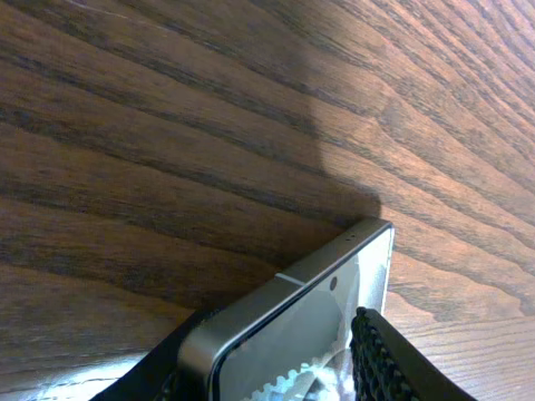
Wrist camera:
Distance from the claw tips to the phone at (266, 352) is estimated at 2.1 cm.
